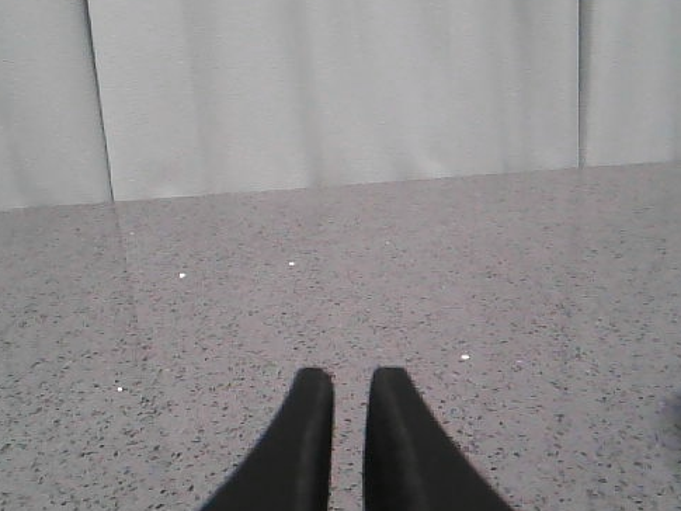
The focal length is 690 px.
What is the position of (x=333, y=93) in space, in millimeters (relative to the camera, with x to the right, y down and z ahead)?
(-6, -147, 619)

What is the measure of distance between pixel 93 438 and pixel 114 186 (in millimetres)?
353

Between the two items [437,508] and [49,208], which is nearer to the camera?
[437,508]

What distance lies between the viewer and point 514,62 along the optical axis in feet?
2.016

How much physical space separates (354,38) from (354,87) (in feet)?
0.140

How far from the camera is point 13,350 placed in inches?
14.87

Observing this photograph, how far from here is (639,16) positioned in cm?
59.7

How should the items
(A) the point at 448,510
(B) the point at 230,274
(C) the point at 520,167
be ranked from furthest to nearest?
(C) the point at 520,167
(B) the point at 230,274
(A) the point at 448,510

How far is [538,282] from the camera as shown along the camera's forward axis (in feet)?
1.351

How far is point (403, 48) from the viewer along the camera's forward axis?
602 millimetres

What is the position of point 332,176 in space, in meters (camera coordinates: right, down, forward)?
(-0.008, -0.074, 0.643)

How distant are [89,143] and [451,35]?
0.327m

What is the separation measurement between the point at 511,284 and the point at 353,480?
19.0 centimetres

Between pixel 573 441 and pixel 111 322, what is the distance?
25.7cm

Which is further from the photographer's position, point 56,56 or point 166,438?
point 56,56

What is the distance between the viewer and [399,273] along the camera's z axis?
437 mm

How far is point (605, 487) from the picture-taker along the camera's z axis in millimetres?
251

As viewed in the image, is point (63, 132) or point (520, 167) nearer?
point (63, 132)

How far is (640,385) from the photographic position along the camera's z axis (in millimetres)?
309

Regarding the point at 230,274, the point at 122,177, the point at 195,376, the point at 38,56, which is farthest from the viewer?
the point at 122,177

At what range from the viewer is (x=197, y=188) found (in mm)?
617

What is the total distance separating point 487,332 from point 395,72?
32.3 centimetres

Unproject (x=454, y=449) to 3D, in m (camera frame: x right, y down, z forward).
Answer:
(0.014, 0.024, 0.088)
